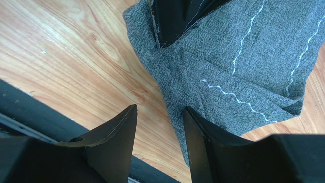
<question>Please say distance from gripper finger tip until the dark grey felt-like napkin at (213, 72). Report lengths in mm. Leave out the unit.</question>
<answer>74</answer>
